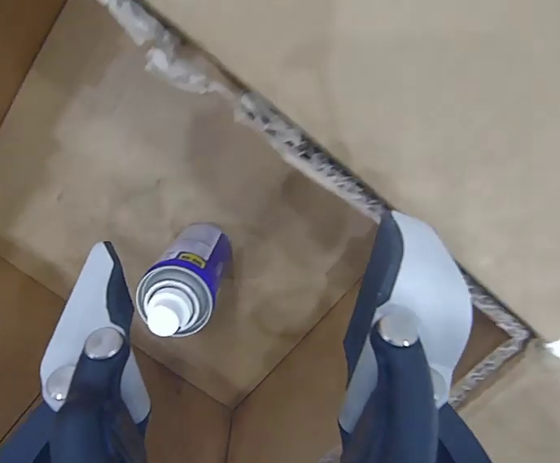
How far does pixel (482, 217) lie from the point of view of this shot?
Maybe 5.4in.
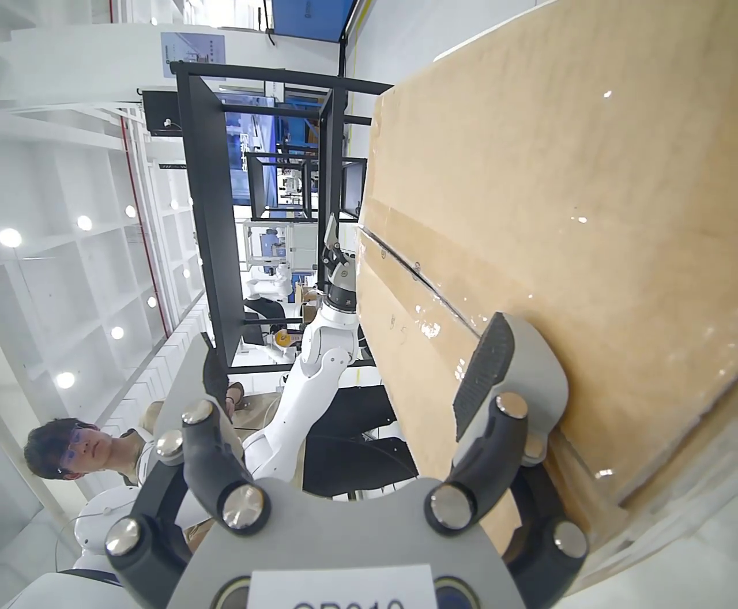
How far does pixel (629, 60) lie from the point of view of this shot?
Maybe 2.2in.
